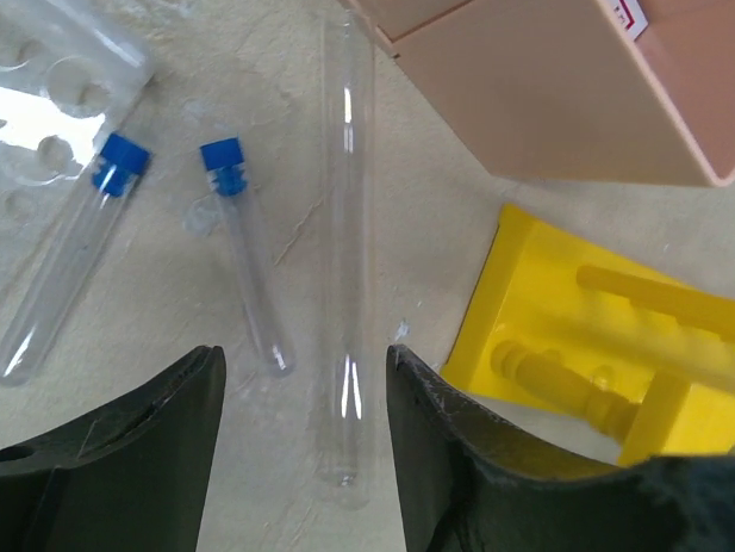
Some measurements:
The real-world length of the tube near (100, 194) comes to approximately 8.7 cm.
Looking through the camera, the tube near (100, 194) is about 15.8 cm away.
